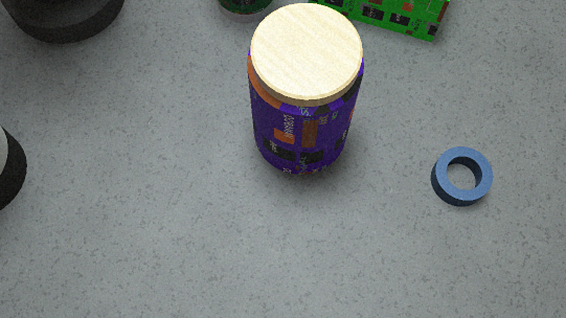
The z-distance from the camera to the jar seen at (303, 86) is 40 cm.
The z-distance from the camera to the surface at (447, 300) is 49 cm.
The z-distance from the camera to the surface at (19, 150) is 53 cm.
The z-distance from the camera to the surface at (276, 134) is 46 cm.
